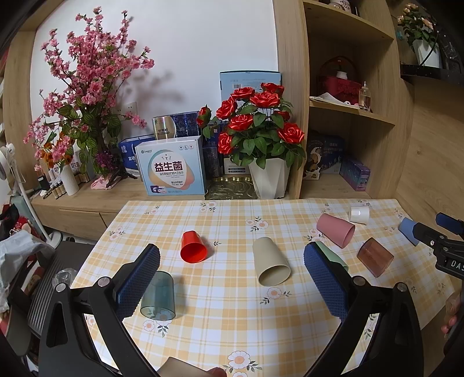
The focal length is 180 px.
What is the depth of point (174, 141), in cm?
64.6
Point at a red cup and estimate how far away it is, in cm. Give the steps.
Location: (194, 251)
Edges: (193, 230), (193, 263)
Size in the image = 263 - 230 = 33 px
Actual size ≈ 8.4 cm
Depth = focal length · actual size / size in the image = 180 · 8.4 / 33 = 45.8 cm
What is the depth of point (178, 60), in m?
0.696
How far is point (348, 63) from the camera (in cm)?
55.3
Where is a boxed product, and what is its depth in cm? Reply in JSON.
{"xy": [171, 166], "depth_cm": 68.6}
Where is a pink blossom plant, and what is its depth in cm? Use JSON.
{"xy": [92, 108], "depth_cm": 62.9}
